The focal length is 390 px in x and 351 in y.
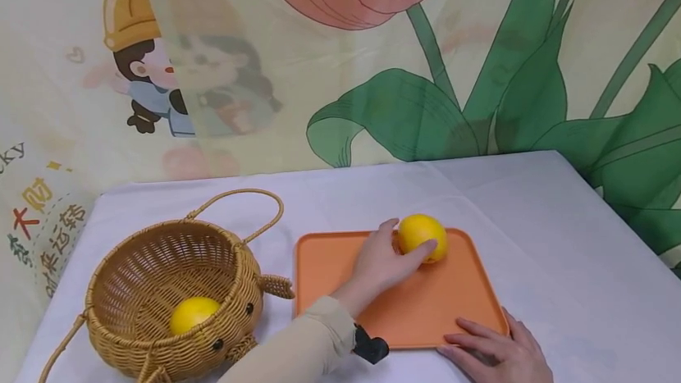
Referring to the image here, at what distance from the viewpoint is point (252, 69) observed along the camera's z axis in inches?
23.56

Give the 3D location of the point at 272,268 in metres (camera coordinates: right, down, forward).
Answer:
(-0.117, 0.146, 0.666)

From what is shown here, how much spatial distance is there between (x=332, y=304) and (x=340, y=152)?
0.398 m

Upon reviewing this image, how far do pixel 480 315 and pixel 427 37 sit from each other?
47.8 cm

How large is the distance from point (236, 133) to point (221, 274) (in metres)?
0.285

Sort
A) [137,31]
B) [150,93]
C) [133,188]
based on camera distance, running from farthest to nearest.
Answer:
[133,188], [150,93], [137,31]

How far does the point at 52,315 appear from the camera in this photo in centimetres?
59.8

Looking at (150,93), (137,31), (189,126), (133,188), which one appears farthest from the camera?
(133,188)

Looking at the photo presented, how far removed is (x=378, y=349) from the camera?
19.74 inches

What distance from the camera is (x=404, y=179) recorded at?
841 millimetres

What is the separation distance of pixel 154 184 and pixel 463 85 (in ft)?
2.175

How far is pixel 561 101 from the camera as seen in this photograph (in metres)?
0.794

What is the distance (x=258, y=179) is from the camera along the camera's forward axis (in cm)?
81.5

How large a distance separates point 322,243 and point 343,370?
21.7 cm

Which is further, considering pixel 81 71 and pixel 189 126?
pixel 189 126

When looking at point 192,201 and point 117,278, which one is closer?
point 117,278

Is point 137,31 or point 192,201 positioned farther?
point 192,201

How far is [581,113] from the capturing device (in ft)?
2.591

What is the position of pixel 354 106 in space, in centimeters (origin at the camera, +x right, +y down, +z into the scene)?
(2.7, -17.5, 70.9)

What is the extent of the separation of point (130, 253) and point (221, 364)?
232mm

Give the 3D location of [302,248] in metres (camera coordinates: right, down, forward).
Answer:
(-0.069, 0.111, 0.696)

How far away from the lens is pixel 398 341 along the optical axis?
0.593 meters

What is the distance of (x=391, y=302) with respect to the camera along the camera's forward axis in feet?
2.096
